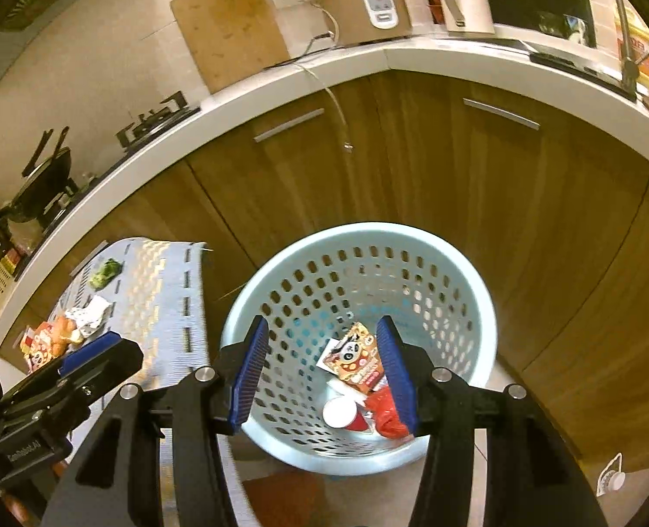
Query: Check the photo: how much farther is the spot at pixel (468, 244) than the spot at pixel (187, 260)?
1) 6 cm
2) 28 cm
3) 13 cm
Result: 2)
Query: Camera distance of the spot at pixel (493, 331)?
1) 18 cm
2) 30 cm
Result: 1)
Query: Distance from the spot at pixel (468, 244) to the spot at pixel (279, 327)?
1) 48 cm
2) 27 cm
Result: 1)
